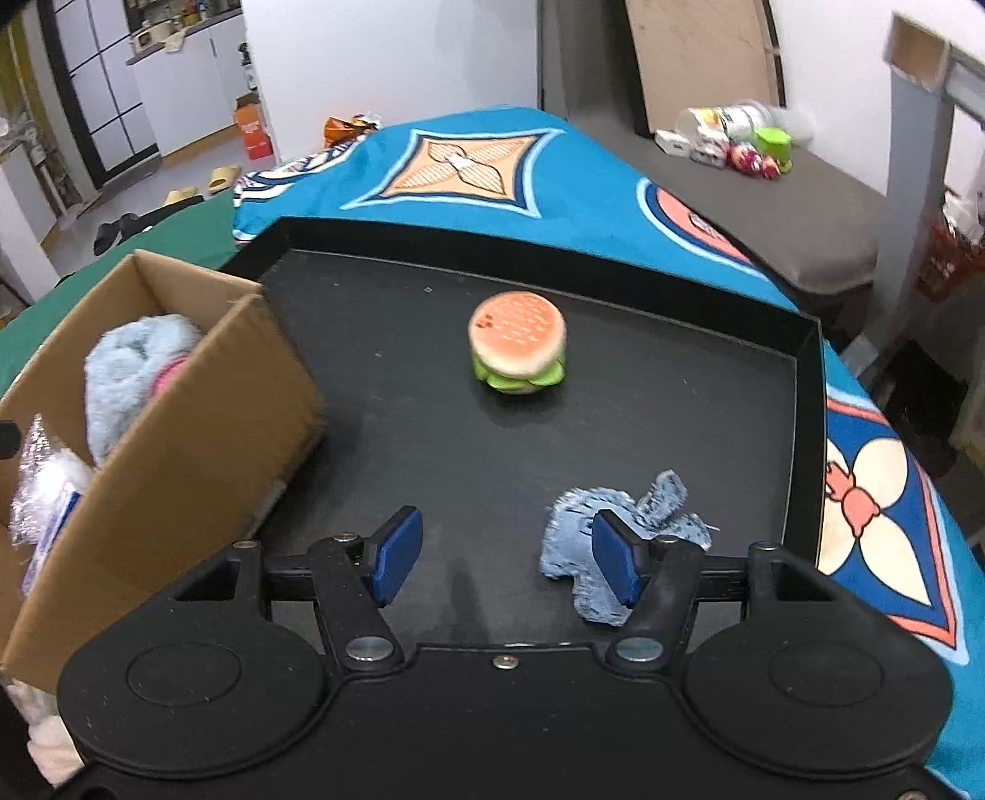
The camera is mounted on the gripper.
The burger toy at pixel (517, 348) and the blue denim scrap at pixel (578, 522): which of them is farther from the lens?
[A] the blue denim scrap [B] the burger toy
B

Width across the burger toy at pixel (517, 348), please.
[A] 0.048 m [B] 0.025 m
A

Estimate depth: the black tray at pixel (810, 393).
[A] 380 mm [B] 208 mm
B

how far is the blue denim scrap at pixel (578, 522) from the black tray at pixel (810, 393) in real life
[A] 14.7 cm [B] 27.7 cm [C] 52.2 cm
A

